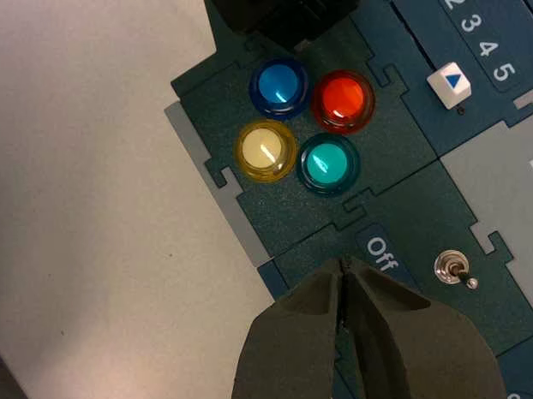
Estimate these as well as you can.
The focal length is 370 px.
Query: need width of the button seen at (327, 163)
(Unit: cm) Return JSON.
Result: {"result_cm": 3.1}
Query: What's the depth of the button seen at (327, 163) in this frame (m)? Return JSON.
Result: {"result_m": 0.177}
